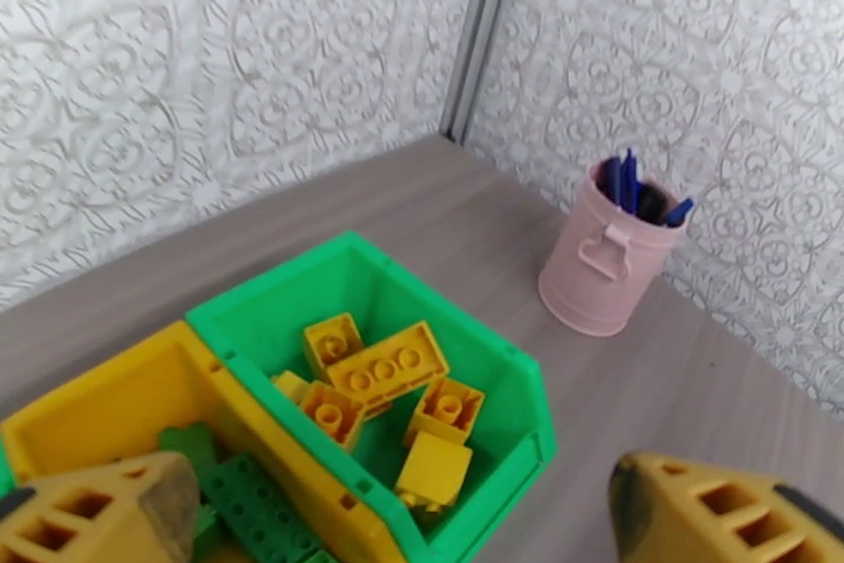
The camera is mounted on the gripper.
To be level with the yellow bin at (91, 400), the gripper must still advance 3.2 in.
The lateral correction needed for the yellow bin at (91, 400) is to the left.
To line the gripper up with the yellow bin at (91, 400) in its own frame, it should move 5.8 in to the left and 2.7 in down.
